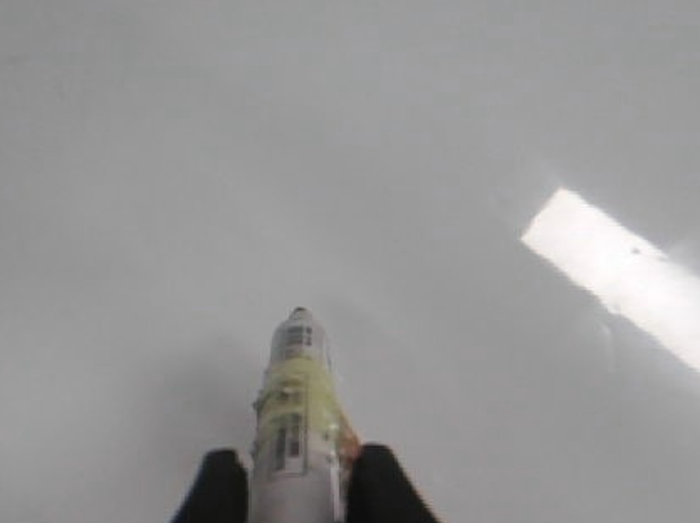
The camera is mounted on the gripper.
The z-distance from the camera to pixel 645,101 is 28.8 cm.
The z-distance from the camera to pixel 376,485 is 10.0 cm.
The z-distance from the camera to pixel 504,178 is 28.3 cm.
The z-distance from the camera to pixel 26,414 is 26.7 cm.
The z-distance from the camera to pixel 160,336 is 27.3 cm.
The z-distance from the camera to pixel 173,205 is 28.4 cm.
